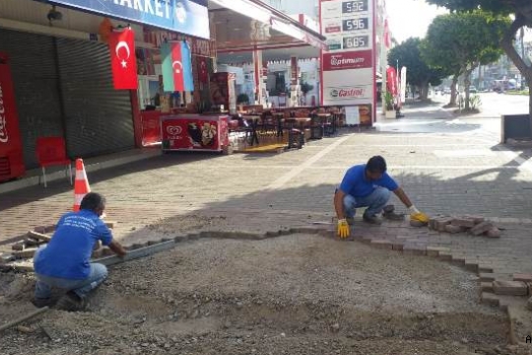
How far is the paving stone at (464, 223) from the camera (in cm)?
593.4
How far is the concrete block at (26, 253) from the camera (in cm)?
566.0
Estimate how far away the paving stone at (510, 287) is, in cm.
412.1
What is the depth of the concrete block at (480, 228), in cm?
577.7
